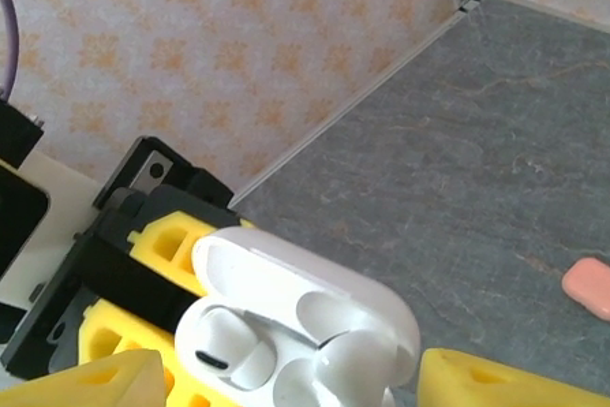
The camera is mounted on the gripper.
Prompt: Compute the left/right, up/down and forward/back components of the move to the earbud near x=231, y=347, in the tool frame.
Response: left: 0.014 metres, down: 0.020 metres, forward: 0.027 metres

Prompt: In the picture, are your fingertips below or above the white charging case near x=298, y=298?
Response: below

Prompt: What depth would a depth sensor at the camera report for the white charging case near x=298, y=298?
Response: 0.121 metres

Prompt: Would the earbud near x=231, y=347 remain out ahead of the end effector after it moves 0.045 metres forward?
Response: no

